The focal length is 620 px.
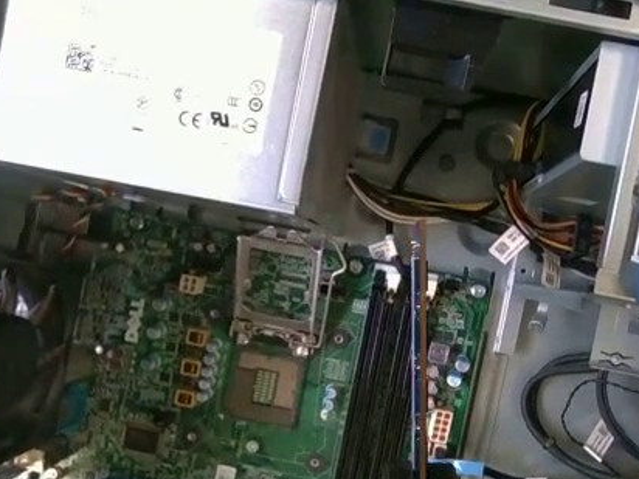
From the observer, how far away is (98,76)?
228 millimetres

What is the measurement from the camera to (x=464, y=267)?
353 millimetres

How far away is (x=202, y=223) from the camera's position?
14.71 inches

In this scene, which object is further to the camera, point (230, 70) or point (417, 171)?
point (417, 171)

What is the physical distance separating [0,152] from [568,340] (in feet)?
0.98

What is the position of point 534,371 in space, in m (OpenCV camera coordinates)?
(0.128, 0.079, 0.351)

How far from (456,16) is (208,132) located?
94 millimetres

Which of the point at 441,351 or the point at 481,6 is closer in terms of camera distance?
the point at 481,6

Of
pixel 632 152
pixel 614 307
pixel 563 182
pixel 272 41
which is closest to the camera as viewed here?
pixel 632 152

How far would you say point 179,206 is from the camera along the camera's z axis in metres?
0.38

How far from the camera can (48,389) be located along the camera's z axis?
1.021ft

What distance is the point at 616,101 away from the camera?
20.1 centimetres

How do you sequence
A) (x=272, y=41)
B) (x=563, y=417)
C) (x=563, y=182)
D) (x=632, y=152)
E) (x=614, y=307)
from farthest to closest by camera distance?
1. (x=563, y=417)
2. (x=614, y=307)
3. (x=563, y=182)
4. (x=272, y=41)
5. (x=632, y=152)

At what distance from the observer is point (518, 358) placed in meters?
0.35

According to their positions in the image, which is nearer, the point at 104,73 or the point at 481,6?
the point at 481,6

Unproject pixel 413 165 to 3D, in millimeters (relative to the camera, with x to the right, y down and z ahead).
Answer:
(55, -43, 359)

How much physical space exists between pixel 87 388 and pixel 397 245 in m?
0.20

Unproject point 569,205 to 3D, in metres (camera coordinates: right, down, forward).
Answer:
(0.123, -0.017, 0.292)

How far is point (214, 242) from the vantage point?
0.36 m

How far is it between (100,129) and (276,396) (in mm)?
190

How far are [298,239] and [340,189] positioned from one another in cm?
3.6

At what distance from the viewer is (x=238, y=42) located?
0.727ft

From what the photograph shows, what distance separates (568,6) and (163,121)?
0.14 metres
